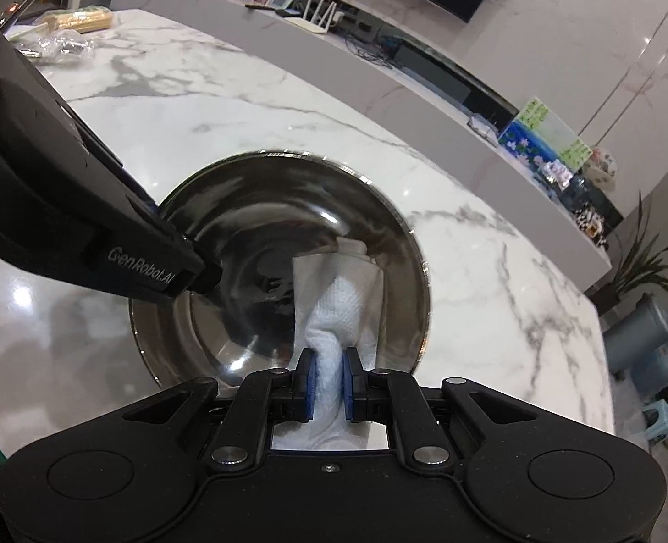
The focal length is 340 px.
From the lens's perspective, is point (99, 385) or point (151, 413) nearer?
point (151, 413)

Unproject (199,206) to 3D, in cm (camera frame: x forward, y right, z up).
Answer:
(11.7, -4.9, 2.4)

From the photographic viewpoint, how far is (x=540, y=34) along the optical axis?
0.993m

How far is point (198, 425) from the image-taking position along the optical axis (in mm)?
68

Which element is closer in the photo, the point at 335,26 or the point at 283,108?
the point at 283,108

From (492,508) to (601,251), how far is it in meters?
1.663

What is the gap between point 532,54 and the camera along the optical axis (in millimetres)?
1068

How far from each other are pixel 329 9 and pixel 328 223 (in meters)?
1.652

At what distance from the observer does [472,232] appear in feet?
1.342

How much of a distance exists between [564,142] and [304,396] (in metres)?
1.636

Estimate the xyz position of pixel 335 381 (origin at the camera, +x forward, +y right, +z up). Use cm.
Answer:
(12.0, 0.1, -3.9)

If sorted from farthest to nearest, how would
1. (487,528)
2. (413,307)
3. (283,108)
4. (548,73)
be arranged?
(548,73) → (283,108) → (413,307) → (487,528)

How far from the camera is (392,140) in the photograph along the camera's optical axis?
18.81 inches

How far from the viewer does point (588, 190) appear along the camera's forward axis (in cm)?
121.0

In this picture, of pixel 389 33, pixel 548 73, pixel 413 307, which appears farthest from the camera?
pixel 389 33

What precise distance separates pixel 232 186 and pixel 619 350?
71.18 inches

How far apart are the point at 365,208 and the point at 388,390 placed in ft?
0.226

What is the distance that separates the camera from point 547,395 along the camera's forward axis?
0.284 m

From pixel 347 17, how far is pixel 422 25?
0.363 metres

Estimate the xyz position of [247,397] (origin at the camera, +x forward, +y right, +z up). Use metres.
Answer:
(0.077, -0.021, -0.030)

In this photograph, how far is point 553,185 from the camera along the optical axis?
1217 mm

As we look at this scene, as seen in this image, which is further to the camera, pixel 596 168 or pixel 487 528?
pixel 596 168

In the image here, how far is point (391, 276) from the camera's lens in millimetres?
134
